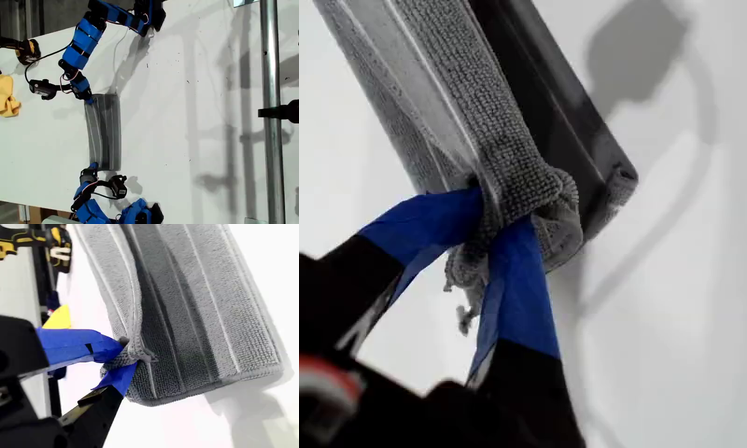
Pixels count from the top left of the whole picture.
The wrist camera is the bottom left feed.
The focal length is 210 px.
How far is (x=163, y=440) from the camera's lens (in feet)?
0.769

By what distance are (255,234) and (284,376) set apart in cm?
10.0

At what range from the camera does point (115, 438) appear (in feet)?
1.079

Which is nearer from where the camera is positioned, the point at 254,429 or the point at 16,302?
the point at 254,429

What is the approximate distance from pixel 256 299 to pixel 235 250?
0.042 m

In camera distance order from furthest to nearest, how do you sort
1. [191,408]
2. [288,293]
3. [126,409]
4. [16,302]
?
[16,302] → [126,409] → [191,408] → [288,293]

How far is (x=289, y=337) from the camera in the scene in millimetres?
135

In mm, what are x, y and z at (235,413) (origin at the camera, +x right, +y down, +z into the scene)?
(67, 62, 167)

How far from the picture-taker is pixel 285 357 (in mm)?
137

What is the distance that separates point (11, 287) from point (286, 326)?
44.85 inches

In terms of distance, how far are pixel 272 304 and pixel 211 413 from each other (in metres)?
0.103

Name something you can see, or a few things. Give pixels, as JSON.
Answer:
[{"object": "yellow cloth", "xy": [58, 317]}, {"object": "towel", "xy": [196, 308]}]

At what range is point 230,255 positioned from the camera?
155 mm

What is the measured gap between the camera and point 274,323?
0.142 meters

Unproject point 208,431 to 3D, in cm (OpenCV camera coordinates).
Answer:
(5.0, 8.3, 18.5)

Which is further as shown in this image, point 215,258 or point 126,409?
point 126,409

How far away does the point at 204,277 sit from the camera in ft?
0.542

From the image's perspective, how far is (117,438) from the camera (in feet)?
1.060
